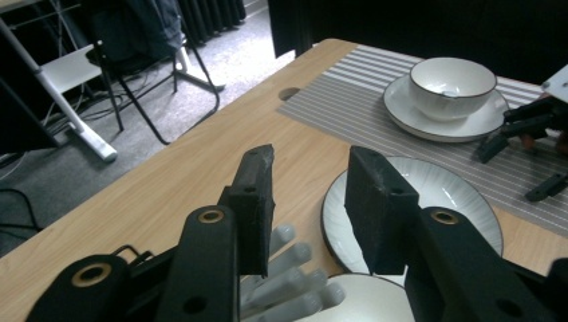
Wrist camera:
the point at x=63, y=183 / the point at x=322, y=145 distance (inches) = 58
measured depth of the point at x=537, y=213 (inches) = 13
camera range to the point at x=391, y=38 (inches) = 58
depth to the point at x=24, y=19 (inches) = 56
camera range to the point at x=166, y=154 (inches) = 19
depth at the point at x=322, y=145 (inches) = 18
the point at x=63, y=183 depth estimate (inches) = 55
